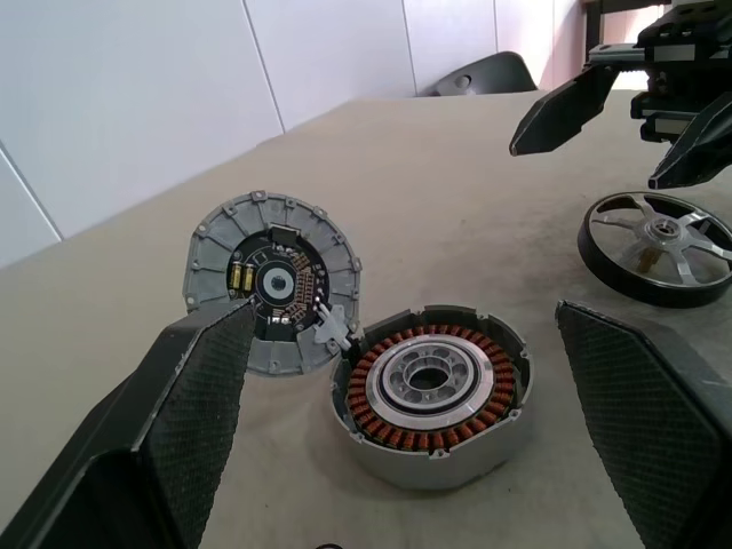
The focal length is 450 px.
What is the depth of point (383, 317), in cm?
25.1
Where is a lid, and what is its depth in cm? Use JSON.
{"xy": [268, 248], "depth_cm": 19.4}
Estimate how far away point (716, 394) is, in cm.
6.1
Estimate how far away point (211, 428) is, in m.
0.075
